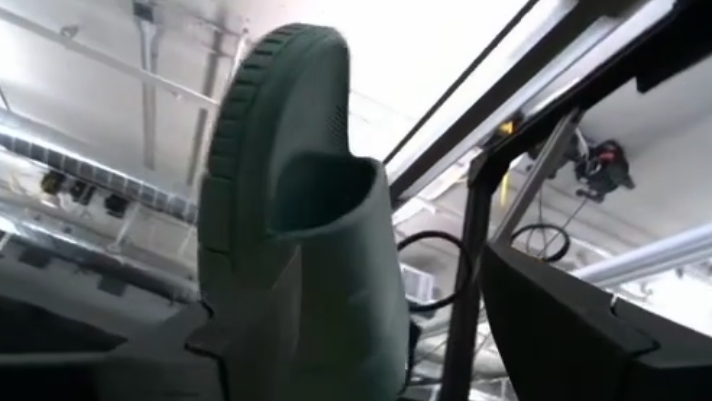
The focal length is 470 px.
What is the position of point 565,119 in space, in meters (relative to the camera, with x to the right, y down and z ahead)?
(0.316, -0.123, 0.706)

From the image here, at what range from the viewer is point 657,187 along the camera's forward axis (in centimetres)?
252.8

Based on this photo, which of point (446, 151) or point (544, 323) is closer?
point (544, 323)

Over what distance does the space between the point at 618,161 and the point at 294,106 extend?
8.809 ft

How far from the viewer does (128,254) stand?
15.172 ft

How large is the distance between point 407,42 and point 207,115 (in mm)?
1619

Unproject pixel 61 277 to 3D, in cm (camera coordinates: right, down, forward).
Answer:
(-303.6, 78.8, 478.0)

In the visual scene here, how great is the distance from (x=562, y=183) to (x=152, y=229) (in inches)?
144.08

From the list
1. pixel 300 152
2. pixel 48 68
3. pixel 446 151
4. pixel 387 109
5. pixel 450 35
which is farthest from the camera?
pixel 48 68

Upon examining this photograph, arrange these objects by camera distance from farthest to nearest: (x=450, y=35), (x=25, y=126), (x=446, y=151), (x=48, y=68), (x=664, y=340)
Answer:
(x=25, y=126)
(x=48, y=68)
(x=450, y=35)
(x=446, y=151)
(x=664, y=340)

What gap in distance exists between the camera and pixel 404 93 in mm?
2596

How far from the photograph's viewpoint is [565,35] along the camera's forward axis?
1.081m

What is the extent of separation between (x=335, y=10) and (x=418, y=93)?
2.105 feet

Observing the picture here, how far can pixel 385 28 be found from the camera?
7.410 feet

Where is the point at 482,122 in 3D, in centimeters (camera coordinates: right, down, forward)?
(39.4, -24.5, 145.8)

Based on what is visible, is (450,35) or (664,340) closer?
(664,340)

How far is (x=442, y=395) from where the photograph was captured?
0.679 metres

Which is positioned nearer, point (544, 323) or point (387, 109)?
point (544, 323)

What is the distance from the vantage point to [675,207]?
2.614m

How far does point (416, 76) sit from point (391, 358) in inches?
95.18

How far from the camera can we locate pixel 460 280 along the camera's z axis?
2.514 ft

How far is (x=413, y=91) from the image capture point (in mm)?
2567

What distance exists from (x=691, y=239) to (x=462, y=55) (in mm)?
1685
